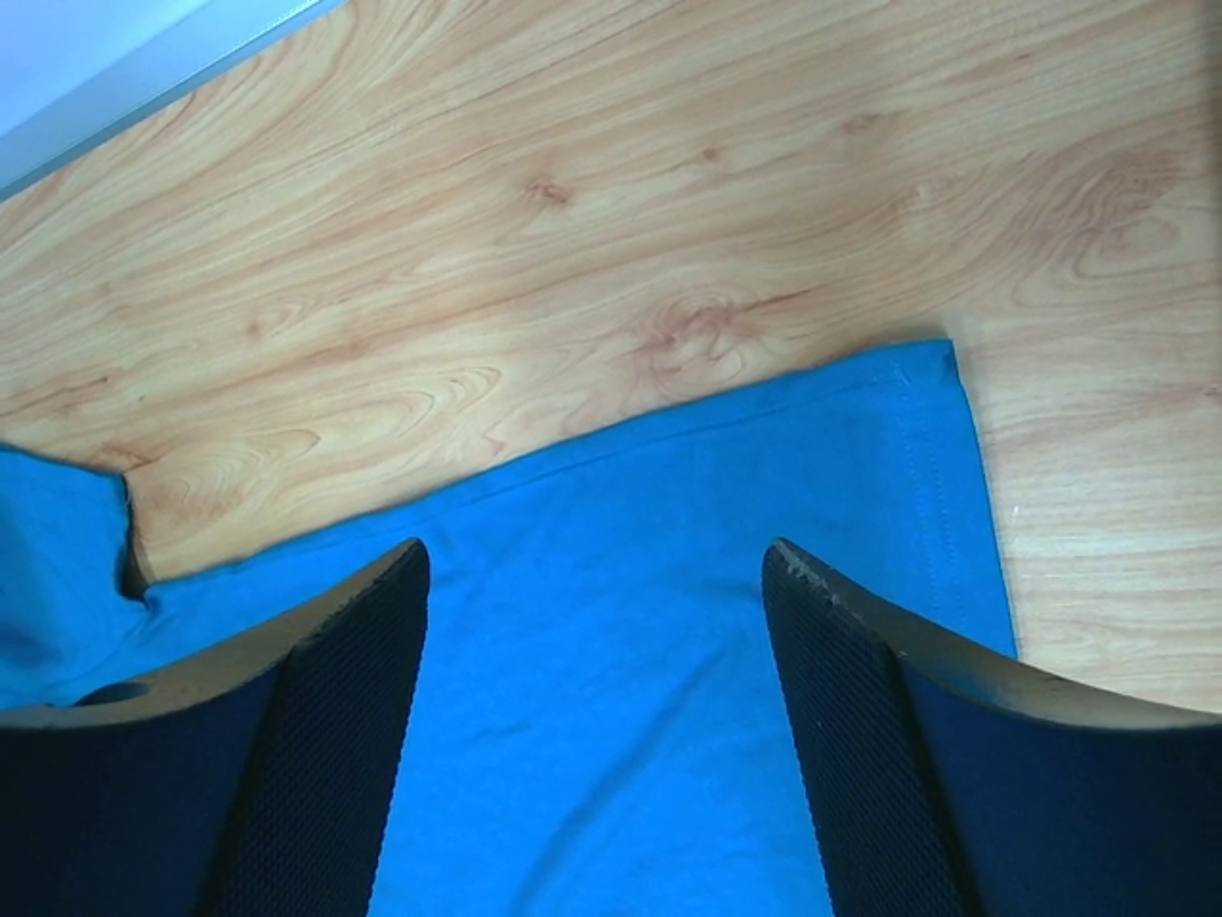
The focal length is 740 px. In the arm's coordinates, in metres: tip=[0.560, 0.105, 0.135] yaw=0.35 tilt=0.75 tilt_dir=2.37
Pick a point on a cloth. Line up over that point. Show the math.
Cloth: pixel (600, 765)
Where the gripper would land: (724, 455)
Gap right in the image ≈ -0.046 m
Gap up in the image ≈ -0.132 m
Image right, in the arm's axes = (cos(yaw), sin(yaw)) = (cos(0.35), sin(0.35)) = (0.939, 0.343)
Image up, in the arm's axes = (-sin(yaw), cos(yaw)) = (-0.343, 0.939)
Move = gap right · image right + gap up · image up = -0.046 · (0.939, 0.343) + (-0.132) · (-0.343, 0.939) = (0.002, -0.140) m
Goal = tip + move = (0.560, 0.105) + (0.002, -0.140) = (0.562, -0.035) m
Distance to move = √(0.002² + (-0.140)²) = 0.140 m
Lined up before the move (within 0.02 m)? 0.140 ≥ 0.02, so no
